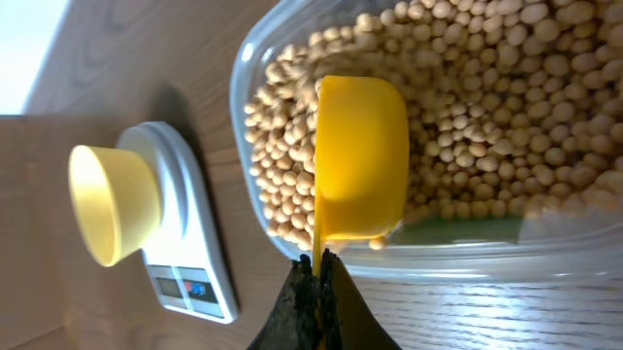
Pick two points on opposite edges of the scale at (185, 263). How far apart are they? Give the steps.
True size ~ 21.7 cm
Opposite edges: (147, 123), (199, 317)
Apparent size = sqrt((199 - 147)**2 + (317 - 123)**2) = 201 px
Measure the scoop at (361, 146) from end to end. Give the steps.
True size ~ 5.7 cm
Opposite edges: (359, 239), (364, 78)
Apparent size = sqrt((364 - 359)**2 + (239 - 78)**2) = 161 px
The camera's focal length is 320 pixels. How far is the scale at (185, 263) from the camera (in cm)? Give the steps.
Depth = focal length * true size / apparent size = 320 * 21.7 / 201 = 34.5 cm
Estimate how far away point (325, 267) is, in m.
0.086
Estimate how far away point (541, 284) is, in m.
0.151
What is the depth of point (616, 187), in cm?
8.9
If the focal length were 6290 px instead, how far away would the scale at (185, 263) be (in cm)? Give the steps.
Depth = focal length * true size / apparent size = 6290 * 21.7 / 201 = 679.1 cm
